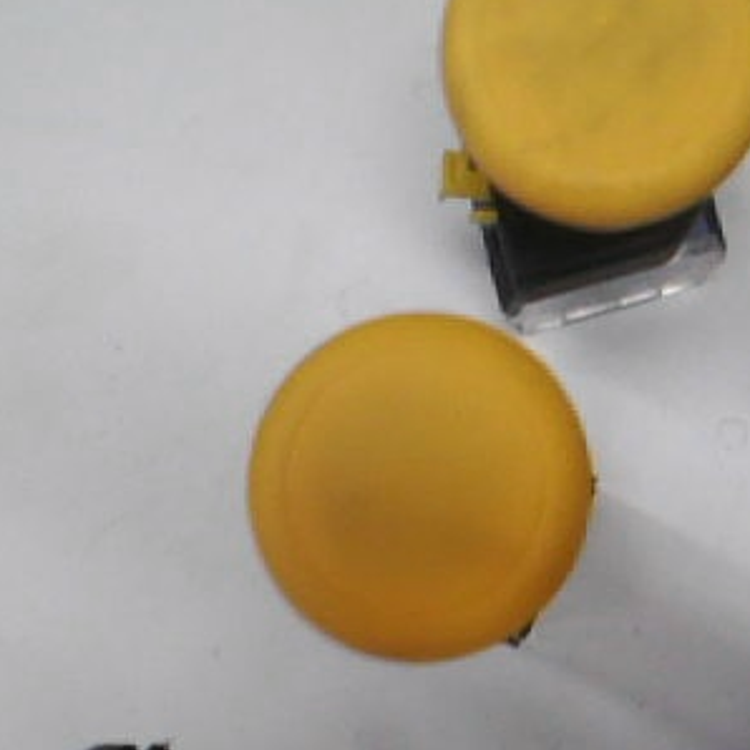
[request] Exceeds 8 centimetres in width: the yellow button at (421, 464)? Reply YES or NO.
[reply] NO
